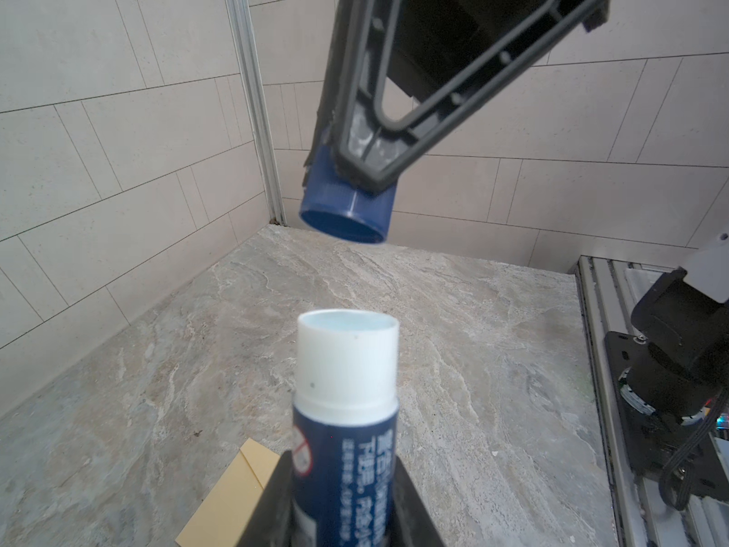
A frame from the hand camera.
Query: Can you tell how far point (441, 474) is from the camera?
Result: 32.4 centimeters.
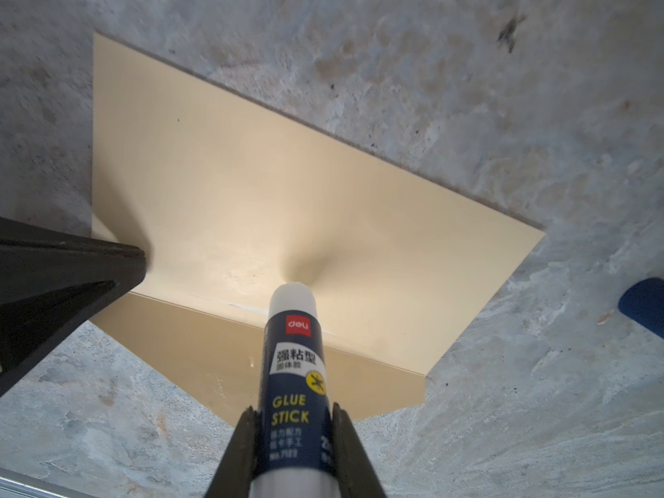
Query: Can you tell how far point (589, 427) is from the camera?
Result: 25.5 centimeters.
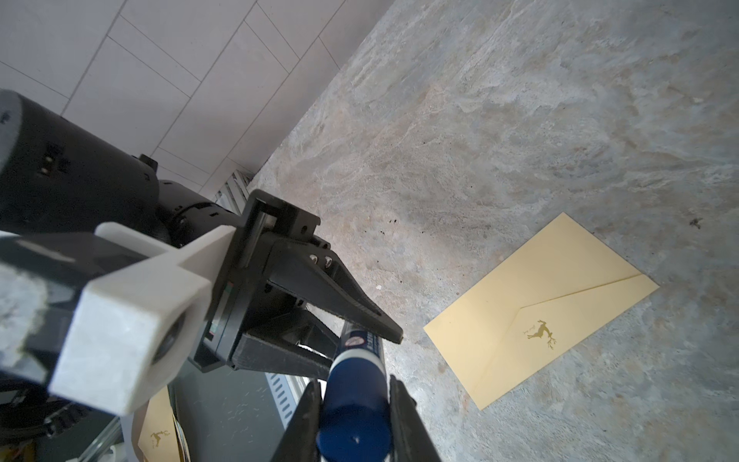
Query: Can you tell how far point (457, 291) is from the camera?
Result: 35.3 centimeters.
